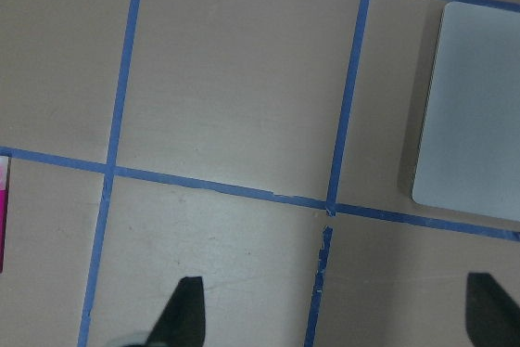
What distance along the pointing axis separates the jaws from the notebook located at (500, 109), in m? Estimated 0.298 m.
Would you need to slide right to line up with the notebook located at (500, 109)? yes
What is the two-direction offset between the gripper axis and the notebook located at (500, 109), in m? It's 0.196 m right and 0.046 m up.
